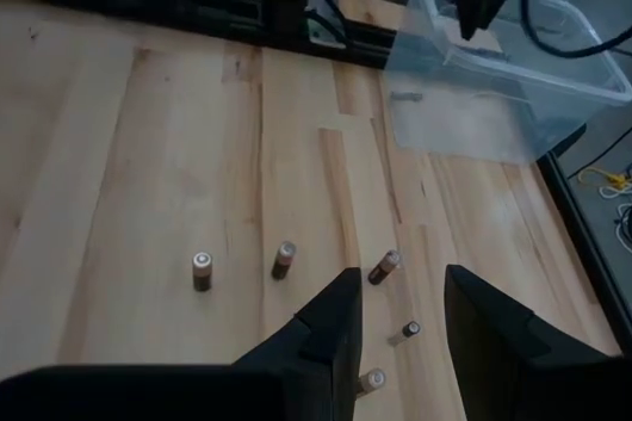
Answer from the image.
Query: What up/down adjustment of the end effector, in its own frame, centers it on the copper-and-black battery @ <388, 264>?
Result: 10.0 cm down.
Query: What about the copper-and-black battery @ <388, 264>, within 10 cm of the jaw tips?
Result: No.
